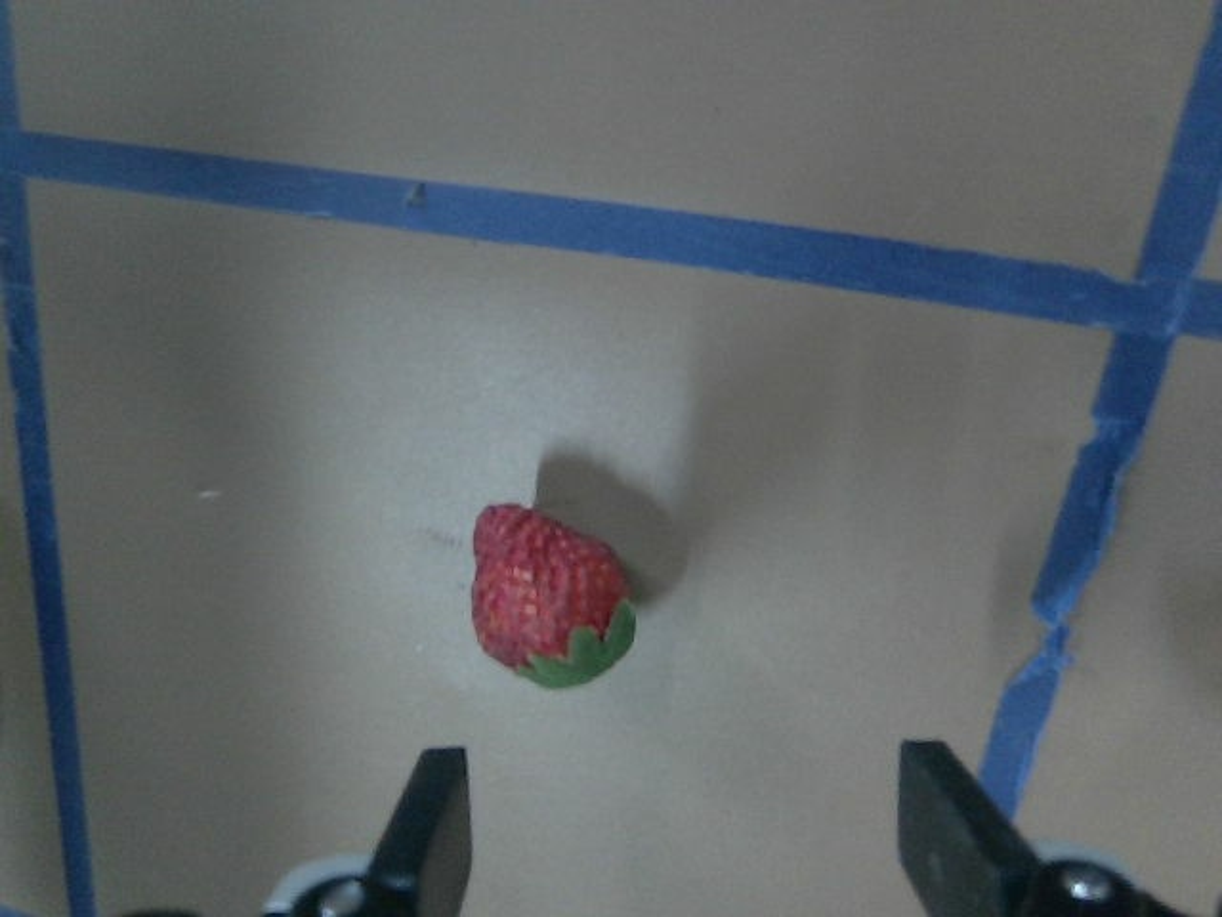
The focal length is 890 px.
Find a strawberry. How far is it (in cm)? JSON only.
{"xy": [554, 619], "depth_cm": 17.5}
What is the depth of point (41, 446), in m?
0.22
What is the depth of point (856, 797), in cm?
19.4
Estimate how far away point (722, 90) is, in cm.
15.9
